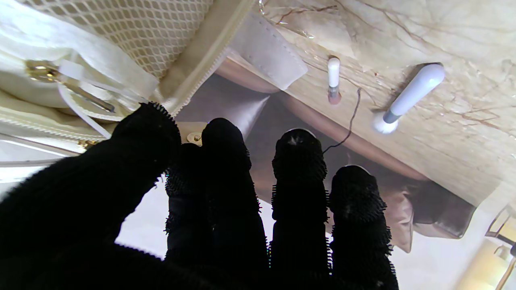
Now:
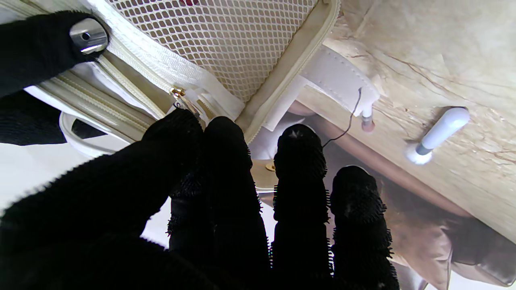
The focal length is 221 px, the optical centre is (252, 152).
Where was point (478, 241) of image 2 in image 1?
[434, 201]
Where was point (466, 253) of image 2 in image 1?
[424, 213]
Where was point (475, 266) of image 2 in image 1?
[433, 224]
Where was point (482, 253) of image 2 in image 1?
[438, 212]
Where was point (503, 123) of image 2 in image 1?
[479, 78]
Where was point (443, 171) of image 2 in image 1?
[406, 139]
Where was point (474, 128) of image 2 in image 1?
[446, 87]
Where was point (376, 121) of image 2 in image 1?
[343, 92]
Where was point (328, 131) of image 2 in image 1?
[294, 109]
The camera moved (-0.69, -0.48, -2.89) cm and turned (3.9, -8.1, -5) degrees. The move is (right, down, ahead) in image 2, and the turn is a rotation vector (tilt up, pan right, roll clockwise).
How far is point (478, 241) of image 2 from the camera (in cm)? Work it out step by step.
Match in image 1: (434, 201)
Lens distortion: too large to triangulate
Estimated depth: about 46.6 cm
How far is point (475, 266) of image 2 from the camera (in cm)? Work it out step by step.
Match in image 1: (433, 224)
Lens distortion: too large to triangulate
Estimated depth: about 46.4 cm
